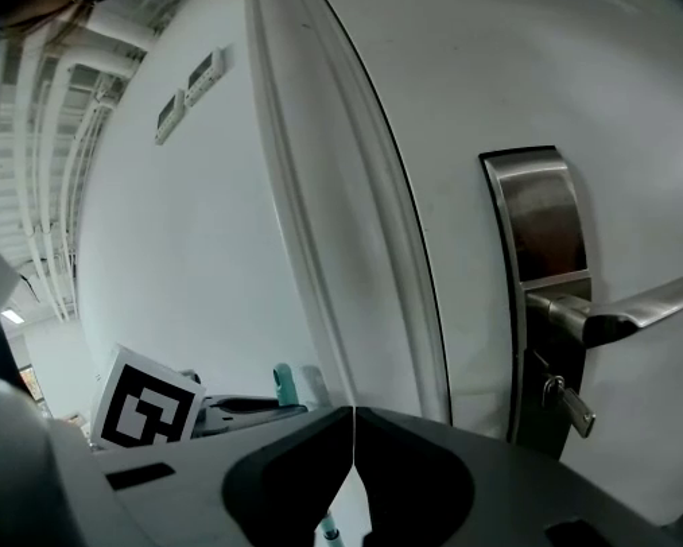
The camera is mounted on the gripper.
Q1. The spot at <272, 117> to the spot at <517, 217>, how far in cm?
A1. 22.4

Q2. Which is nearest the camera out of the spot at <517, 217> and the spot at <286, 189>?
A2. spot at <517, 217>

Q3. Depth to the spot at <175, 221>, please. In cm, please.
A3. 28.6

